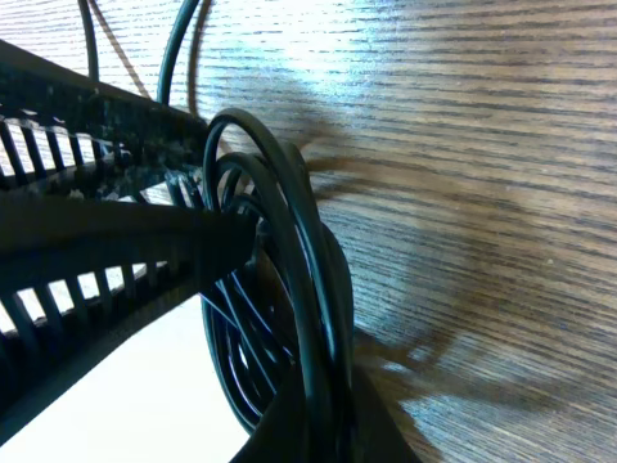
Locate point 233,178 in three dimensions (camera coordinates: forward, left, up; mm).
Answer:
(124, 22, 16)

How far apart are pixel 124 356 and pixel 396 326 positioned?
15.4 centimetres

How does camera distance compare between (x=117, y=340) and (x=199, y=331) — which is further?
(x=199, y=331)

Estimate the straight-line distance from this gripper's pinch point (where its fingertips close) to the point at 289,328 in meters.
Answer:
0.041

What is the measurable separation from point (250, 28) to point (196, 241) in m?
0.072

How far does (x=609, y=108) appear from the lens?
0.252 feet

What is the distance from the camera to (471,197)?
0.096 meters

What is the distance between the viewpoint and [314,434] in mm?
71

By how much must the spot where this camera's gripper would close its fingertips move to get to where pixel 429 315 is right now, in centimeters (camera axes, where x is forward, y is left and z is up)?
(1.3, -2.7, 1.2)

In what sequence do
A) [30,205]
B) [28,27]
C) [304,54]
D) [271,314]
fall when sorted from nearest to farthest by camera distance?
[30,205]
[304,54]
[271,314]
[28,27]

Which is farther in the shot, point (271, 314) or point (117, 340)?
point (271, 314)

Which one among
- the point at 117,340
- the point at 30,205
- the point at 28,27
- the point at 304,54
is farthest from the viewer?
the point at 28,27

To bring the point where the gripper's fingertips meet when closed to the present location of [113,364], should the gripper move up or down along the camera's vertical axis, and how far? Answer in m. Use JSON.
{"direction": "down", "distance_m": 0.034}

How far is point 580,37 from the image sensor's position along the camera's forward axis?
0.078m

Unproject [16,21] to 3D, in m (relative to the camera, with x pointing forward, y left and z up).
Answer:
(0.205, 0.140, 0.101)

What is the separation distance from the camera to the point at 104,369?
0.226 meters

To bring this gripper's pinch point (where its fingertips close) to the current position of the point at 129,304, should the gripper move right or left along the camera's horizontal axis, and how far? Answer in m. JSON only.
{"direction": "left", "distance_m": 0.044}

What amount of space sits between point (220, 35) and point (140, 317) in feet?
0.294

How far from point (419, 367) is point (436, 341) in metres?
0.010

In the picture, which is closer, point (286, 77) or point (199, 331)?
point (286, 77)

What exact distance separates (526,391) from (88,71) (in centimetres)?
19.3

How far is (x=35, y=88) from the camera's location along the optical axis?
92 millimetres

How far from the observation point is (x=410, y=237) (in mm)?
107

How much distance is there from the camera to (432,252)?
104 mm

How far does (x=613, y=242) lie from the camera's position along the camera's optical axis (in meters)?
0.081

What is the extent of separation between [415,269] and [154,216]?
0.065m

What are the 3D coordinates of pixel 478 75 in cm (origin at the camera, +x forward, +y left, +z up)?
(9.0, -3.8, 3.5)
